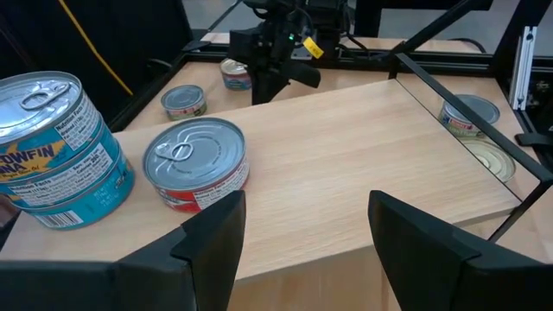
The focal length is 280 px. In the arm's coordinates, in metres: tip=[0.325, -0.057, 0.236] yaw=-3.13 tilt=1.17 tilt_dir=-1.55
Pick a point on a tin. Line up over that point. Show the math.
Tin: pixel (194, 164)
Going straight down, the gripper lands at: (300, 305)
Offset right in the image ≈ -0.082 m
Offset up in the image ≈ 0.098 m
Image right, in the arm's axes = (cos(yaw), sin(yaw)) = (cos(-3.13), sin(-3.13)) = (-1.000, -0.012)
Image up, in the arm's axes = (-sin(yaw), cos(yaw)) = (0.012, -1.000)
Move = offset right × image right + offset up × image up = -0.082 × (-1.000, -0.012) + 0.098 × (0.012, -1.000) = (0.083, -0.097) m
New position = tip + move = (0.325, -0.057) + (0.083, -0.097) = (0.408, -0.154) m
Distance to move = √(0.083² + (-0.097)²) = 0.128 m
Lined up before the move (within 0.02 m)? 0.128 ≥ 0.02, so no
